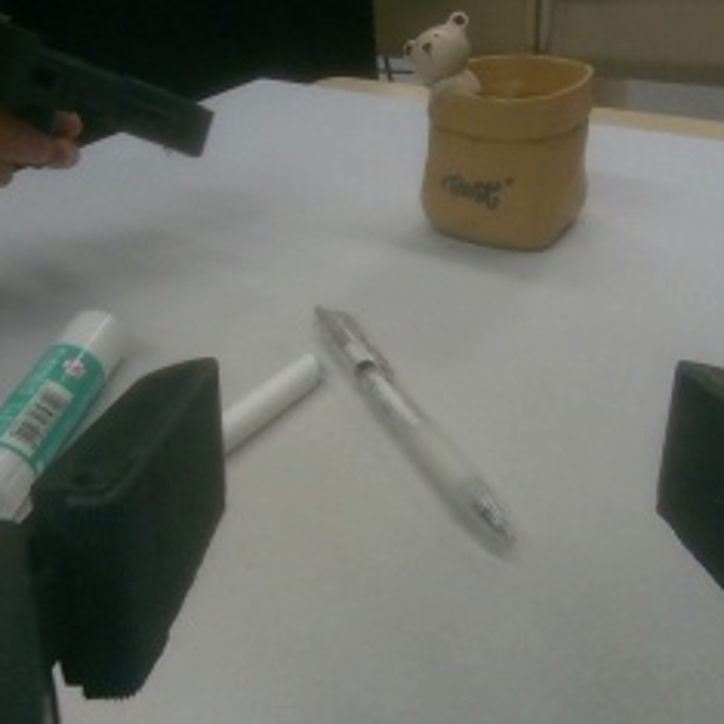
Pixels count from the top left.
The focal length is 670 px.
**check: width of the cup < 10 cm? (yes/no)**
Yes.

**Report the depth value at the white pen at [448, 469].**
Approx. 22.0 cm.

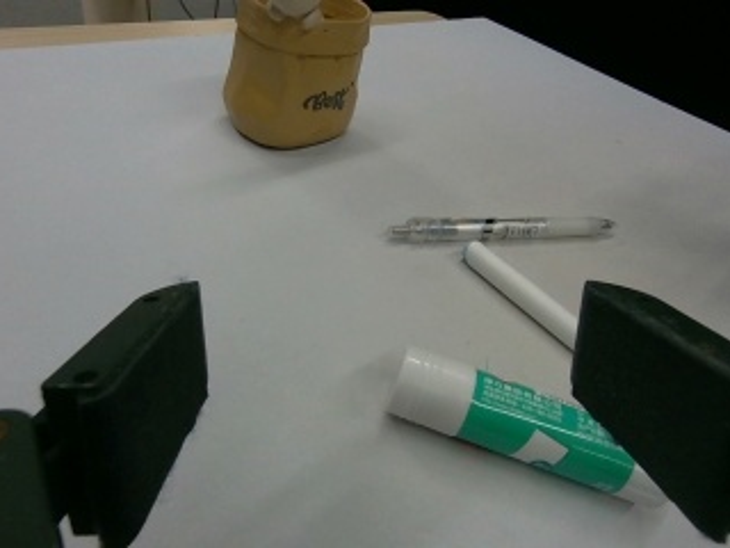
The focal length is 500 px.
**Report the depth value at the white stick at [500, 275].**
Approx. 24.1 cm.

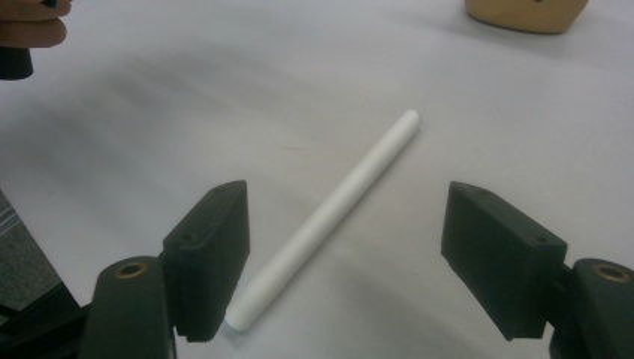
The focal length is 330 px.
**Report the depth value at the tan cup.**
Approx. 22.0 cm.

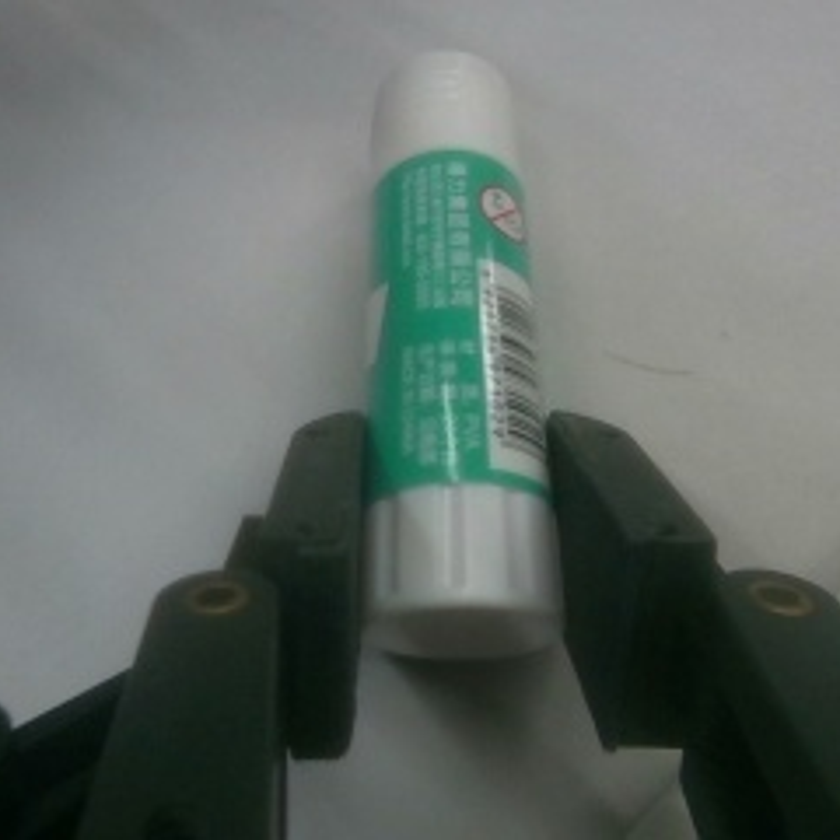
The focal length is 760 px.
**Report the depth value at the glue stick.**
Approx. 7.1 cm.

